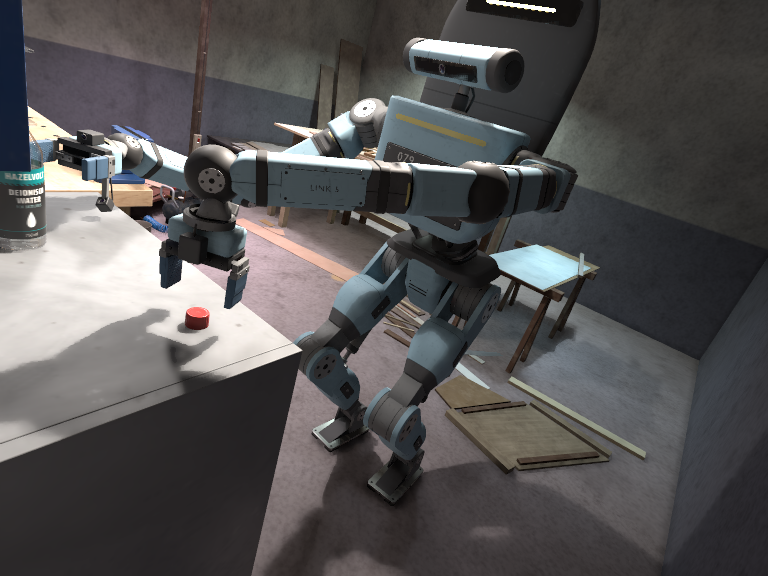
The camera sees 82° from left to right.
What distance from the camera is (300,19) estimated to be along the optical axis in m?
4.35

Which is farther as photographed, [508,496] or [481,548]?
[508,496]

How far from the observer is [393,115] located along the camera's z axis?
119.1cm

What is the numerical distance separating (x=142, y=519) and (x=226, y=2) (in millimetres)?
4304

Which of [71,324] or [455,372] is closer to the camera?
[71,324]

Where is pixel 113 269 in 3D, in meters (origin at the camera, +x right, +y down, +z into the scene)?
(-0.469, -0.032, 0.767)

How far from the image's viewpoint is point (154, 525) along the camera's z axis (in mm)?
616

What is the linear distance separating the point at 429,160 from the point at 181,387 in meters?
0.83

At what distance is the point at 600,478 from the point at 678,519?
12.23 inches

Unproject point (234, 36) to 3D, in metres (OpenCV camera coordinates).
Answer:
(-1.331, -2.239, 3.935)

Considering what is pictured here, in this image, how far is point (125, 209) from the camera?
1245 millimetres

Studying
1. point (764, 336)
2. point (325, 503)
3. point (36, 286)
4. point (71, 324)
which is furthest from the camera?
point (764, 336)

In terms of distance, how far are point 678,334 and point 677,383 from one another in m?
0.76

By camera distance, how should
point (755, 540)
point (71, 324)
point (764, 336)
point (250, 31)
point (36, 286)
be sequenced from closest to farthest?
point (71, 324)
point (36, 286)
point (755, 540)
point (764, 336)
point (250, 31)

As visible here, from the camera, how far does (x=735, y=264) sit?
3.43m

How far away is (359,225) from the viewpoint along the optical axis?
457.9cm

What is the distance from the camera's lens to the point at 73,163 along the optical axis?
855 mm

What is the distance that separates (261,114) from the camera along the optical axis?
449.3 centimetres

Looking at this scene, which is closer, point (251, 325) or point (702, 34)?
point (251, 325)

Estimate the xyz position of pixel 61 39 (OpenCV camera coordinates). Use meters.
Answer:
(-2.222, -1.712, 3.046)

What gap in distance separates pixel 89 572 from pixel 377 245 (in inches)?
144.97

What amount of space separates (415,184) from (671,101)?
3867 mm

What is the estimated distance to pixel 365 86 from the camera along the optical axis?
5.25 metres
